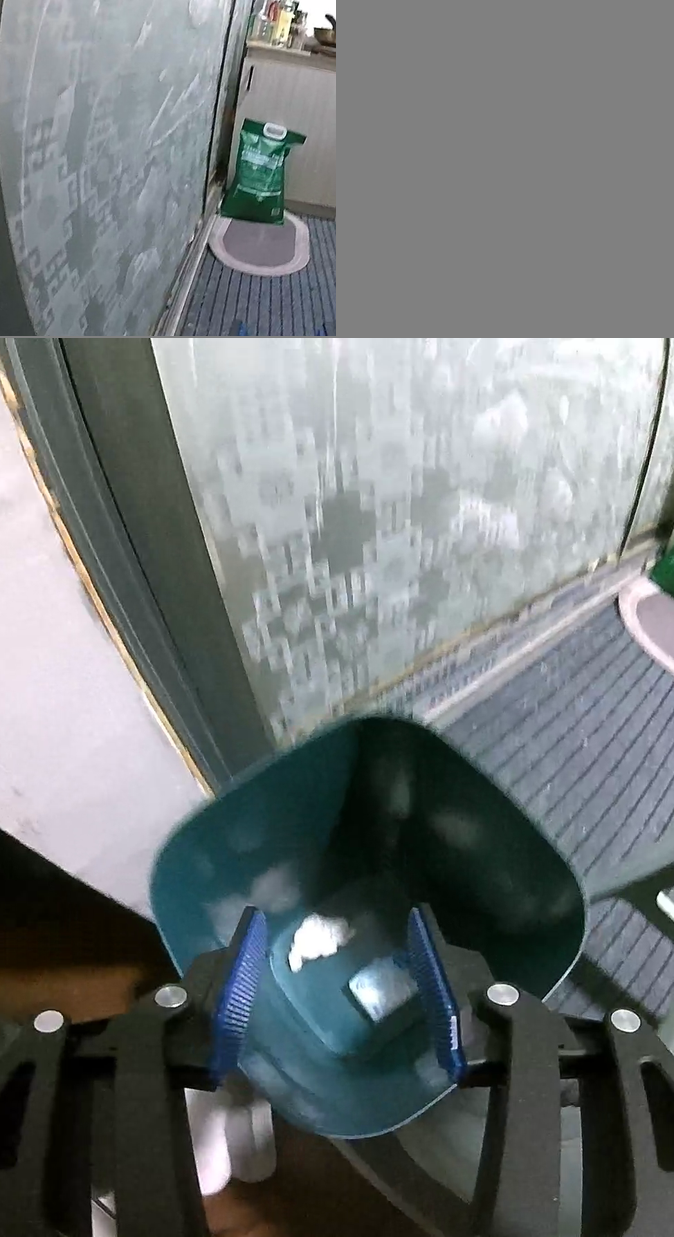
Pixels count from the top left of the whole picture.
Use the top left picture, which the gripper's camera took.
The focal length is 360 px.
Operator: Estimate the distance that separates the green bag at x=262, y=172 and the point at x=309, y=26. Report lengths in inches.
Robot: 35.2
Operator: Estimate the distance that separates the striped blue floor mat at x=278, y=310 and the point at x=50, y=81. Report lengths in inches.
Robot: 35.9
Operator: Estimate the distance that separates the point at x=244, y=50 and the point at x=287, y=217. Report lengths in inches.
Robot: 30.3
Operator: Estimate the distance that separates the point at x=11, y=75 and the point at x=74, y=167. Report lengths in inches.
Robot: 5.0
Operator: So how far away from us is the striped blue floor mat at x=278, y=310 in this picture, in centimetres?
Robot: 92.6
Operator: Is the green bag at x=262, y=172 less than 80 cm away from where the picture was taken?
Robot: No.
